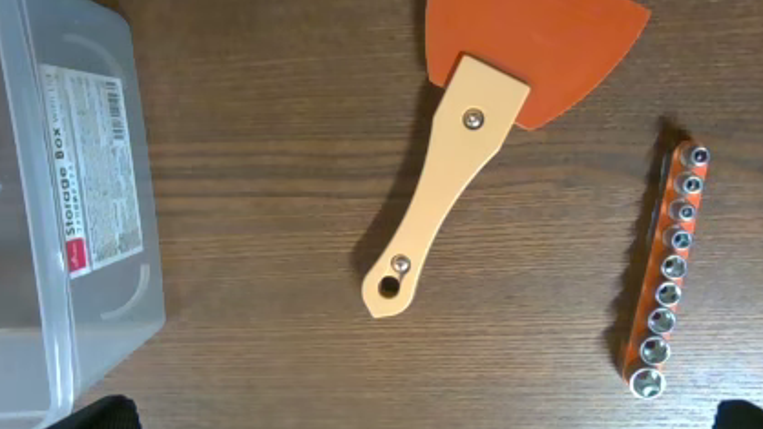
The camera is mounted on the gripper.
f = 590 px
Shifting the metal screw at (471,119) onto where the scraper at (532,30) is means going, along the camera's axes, 27 millimeters to the right, 39 millimeters up and 7 millimeters back.
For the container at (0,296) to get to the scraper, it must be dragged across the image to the right.
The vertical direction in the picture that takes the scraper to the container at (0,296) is down.
